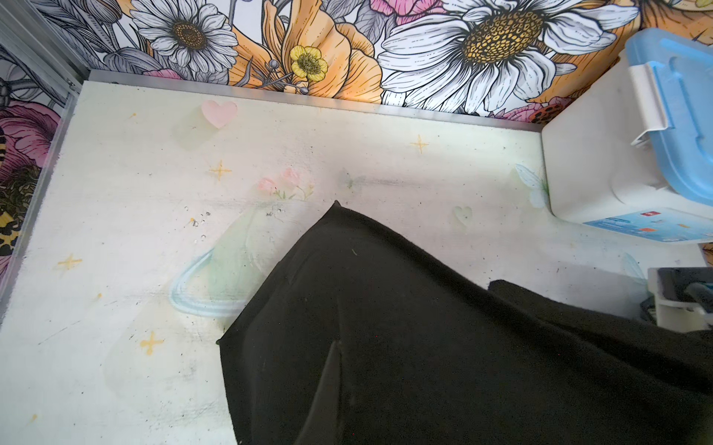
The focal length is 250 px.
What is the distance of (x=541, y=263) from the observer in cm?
42.6

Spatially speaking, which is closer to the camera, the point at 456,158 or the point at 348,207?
the point at 348,207

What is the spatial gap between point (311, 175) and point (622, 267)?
57.9cm

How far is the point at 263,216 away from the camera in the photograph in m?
0.359

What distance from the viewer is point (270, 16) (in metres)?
0.338

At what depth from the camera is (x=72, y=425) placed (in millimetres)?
259

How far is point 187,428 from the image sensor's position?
275 millimetres

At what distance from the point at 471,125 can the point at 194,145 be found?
1.599ft

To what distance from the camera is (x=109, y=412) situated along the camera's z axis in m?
0.267

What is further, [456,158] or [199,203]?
[456,158]

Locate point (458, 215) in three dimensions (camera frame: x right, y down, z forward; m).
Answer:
(0.186, 0.000, 0.423)

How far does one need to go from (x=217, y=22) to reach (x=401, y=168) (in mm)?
332

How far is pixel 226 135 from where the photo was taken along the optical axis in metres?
0.384

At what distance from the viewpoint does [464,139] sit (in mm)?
474

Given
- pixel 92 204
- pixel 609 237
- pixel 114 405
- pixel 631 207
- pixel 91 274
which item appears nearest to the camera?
pixel 114 405

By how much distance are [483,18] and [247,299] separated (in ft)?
1.573

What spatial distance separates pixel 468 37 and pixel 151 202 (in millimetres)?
501

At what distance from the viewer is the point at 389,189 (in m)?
0.412

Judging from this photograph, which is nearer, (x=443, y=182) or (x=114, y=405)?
(x=114, y=405)

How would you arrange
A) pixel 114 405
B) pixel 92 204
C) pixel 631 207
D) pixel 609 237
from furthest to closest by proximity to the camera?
pixel 609 237 → pixel 631 207 → pixel 92 204 → pixel 114 405

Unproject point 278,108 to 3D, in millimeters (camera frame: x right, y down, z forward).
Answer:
(-117, -167, 417)

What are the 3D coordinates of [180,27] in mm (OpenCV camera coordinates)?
(-233, -244, 346)

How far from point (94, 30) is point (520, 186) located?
2.320ft
